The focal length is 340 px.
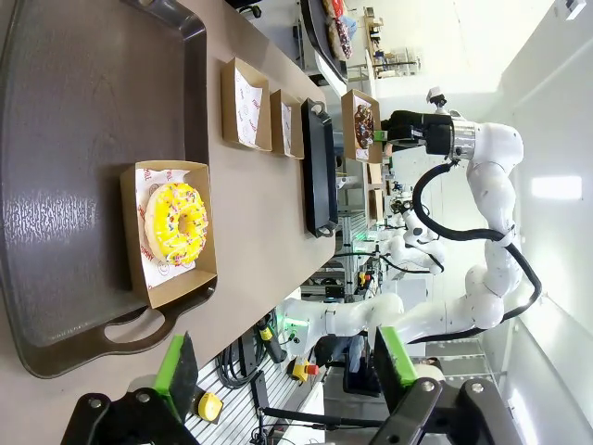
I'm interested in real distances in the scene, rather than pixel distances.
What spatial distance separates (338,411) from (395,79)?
147.29 inches

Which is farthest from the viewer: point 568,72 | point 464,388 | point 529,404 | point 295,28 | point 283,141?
point 295,28

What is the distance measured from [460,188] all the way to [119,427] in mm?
4175

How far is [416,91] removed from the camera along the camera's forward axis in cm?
331.0

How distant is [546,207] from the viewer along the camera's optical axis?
2155 mm

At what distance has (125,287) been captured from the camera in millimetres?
312

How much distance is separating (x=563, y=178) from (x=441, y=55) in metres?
2.44

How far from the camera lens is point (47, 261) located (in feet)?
0.74

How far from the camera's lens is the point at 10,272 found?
0.624ft

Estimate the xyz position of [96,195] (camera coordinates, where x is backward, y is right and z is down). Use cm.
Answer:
(-28.0, -18.9, -3.0)

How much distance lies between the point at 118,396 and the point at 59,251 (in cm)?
16.2

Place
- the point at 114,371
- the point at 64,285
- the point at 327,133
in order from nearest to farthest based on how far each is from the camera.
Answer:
the point at 64,285 → the point at 114,371 → the point at 327,133

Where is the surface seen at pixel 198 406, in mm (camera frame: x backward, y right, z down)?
(-607, -202, 372)

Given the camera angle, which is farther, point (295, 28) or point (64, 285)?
point (295, 28)

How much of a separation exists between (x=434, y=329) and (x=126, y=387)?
773 mm

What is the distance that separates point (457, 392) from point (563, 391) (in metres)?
2.65

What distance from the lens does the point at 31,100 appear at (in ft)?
0.67

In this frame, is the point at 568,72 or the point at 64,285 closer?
the point at 64,285

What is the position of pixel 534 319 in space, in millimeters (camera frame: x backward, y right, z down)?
(-2320, 2063, 803)

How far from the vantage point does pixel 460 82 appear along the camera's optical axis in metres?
3.10

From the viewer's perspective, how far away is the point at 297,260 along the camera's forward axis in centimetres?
82.4

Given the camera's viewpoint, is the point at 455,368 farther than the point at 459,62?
Yes

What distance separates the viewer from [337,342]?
9.009ft
